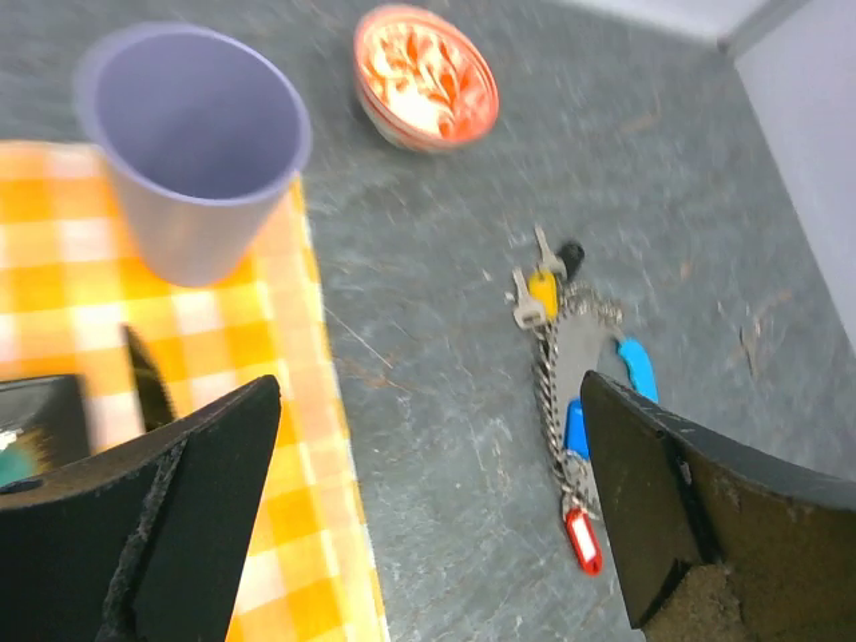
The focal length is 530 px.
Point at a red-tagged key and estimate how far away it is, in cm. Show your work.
Position in the image: (578, 524)
Edges: (572, 510), (596, 574)
Size in pixels = sqrt((596 - 572)^2 + (574 - 510)^2) = 68 px
True size ≈ 5.0 cm
Distance = focal length * true size / size in pixels = 530 * 5.0 / 68 = 39.0 cm
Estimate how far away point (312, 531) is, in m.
0.302
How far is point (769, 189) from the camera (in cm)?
67.1
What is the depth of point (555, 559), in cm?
37.0
